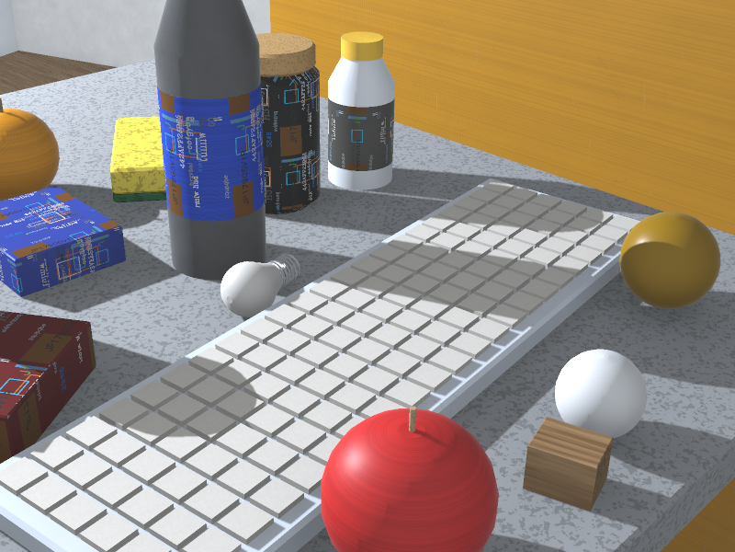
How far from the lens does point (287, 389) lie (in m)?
0.489

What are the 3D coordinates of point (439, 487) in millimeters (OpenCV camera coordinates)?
(26, 77, 365)

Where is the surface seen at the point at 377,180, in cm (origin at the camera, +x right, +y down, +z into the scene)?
(0.7, -7.0, 74.3)

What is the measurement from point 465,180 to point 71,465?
1.363 feet

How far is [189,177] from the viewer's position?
23.09 inches

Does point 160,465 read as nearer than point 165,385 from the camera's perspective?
Yes

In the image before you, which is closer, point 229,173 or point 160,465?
point 160,465

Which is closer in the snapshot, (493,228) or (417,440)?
(417,440)

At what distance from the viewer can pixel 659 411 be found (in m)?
0.504

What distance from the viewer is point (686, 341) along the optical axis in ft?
1.847

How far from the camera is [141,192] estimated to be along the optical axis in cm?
71.6

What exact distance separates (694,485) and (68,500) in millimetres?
276

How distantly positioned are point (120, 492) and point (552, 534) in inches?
7.17

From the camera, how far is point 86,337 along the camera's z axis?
51.5 cm

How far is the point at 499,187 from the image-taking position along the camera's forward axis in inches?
27.91

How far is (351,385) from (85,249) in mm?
216

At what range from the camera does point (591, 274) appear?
0.602 metres
